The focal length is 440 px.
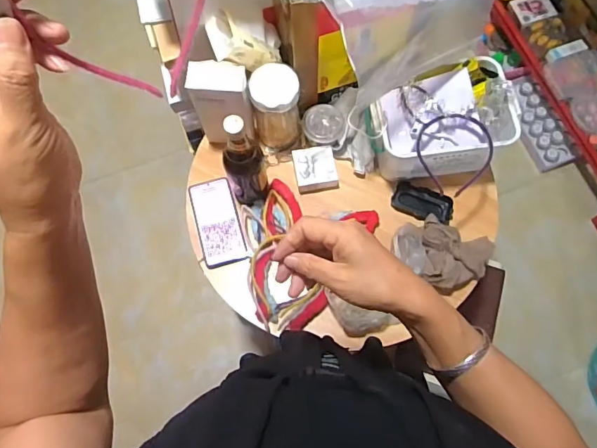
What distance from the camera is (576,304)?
4.545 feet

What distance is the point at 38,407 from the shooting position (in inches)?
13.00

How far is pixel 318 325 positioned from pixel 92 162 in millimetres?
1219

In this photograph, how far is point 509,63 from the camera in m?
1.623

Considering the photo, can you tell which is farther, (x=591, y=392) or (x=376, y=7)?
(x=591, y=392)

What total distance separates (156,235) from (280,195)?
2.592 ft

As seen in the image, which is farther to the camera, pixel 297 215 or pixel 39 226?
pixel 297 215

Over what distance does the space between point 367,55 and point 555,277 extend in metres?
1.080

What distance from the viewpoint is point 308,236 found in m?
0.395

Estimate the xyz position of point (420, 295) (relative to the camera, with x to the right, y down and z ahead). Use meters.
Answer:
(0.102, 0.059, 0.372)

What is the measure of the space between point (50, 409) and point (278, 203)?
1.745 feet

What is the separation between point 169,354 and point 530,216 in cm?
126.0

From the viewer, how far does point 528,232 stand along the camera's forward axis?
1481 mm

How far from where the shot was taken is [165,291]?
57.02 inches

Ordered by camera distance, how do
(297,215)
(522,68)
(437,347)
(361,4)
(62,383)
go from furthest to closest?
1. (522,68)
2. (297,215)
3. (361,4)
4. (437,347)
5. (62,383)

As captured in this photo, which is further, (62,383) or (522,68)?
(522,68)

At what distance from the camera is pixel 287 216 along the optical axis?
810mm

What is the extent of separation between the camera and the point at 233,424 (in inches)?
11.94

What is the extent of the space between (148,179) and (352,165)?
0.862m

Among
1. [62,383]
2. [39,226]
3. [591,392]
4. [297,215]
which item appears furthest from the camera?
[591,392]

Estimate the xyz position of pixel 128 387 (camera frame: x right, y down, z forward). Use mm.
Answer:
(-515, 495, 1353)

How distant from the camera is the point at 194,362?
1407 millimetres

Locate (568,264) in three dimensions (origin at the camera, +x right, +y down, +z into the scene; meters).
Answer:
(0.869, 0.128, 1.428)
